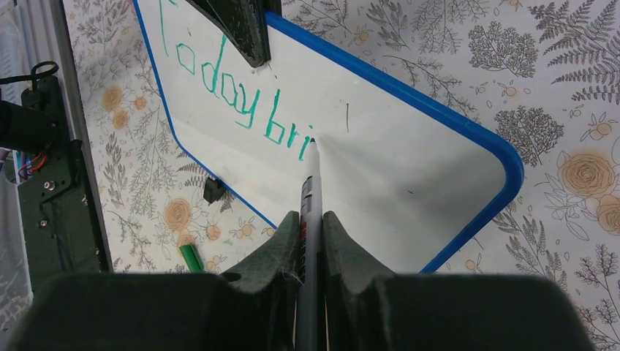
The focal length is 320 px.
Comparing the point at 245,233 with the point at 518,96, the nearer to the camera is the point at 518,96.
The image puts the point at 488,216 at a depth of 5.9 inches.
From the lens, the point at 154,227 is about 15.7 inches away.
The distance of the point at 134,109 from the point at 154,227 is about 6.8 inches.
